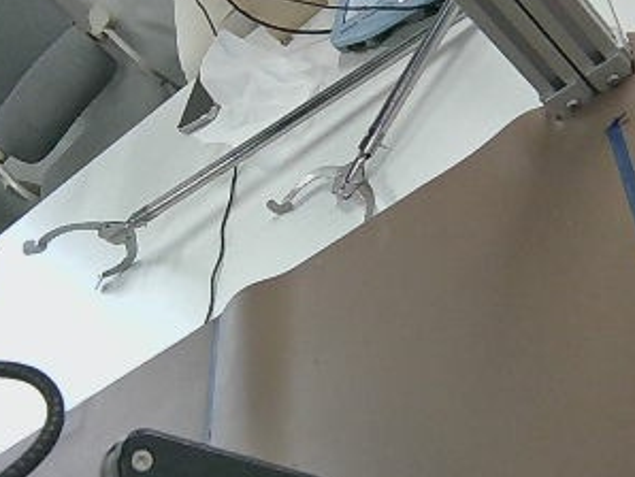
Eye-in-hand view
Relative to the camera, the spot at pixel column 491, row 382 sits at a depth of 614 millimetres.
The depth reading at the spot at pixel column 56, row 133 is 2794 millimetres.
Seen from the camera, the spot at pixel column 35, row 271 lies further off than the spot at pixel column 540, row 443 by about 973 millimetres.
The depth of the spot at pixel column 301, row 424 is 723 millimetres.
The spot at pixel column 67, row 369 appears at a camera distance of 1276 millimetres.
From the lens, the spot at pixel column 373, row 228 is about 793 millimetres away.
